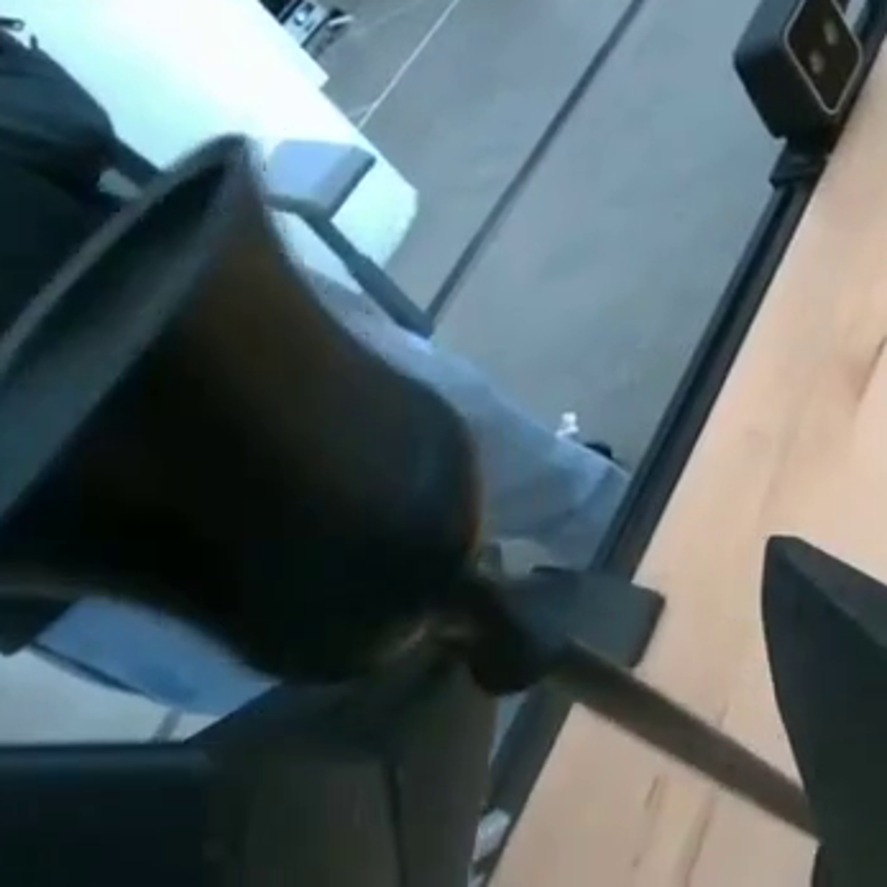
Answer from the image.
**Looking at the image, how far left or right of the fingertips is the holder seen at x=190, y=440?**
Left 3.2 cm.

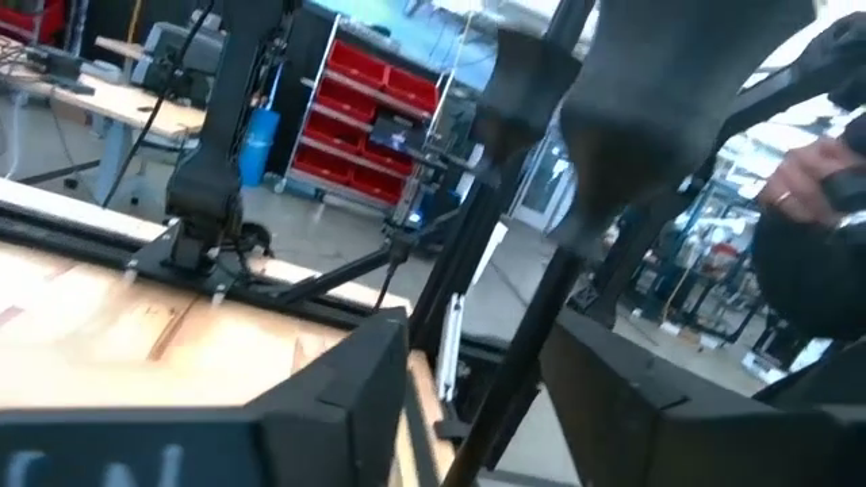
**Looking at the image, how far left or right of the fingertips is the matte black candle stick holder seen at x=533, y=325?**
Right 1.2 cm.

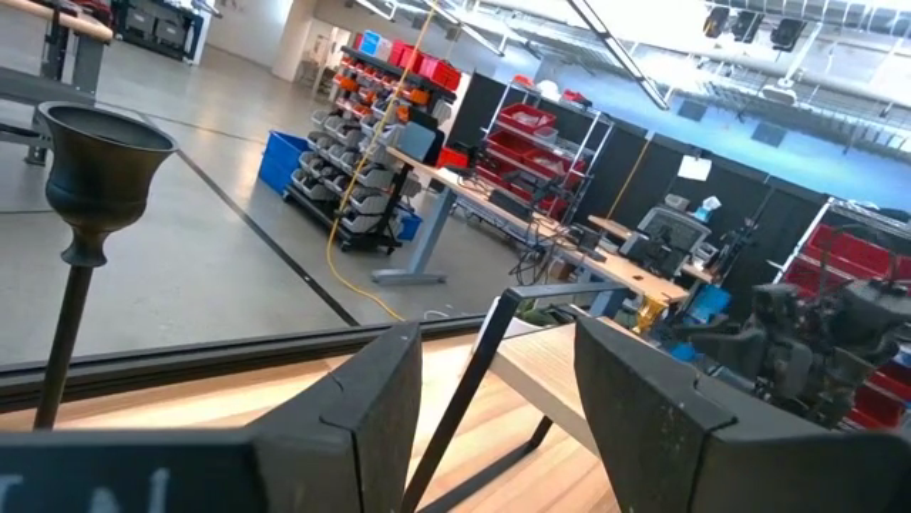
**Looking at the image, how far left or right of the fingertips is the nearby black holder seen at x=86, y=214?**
Left 11.8 cm.

